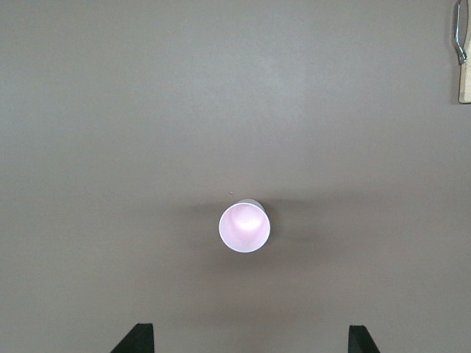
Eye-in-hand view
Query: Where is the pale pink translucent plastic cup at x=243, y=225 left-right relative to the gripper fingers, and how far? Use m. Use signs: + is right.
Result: -0.041
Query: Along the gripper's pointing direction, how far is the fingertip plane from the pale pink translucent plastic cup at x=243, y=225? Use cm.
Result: 39.2
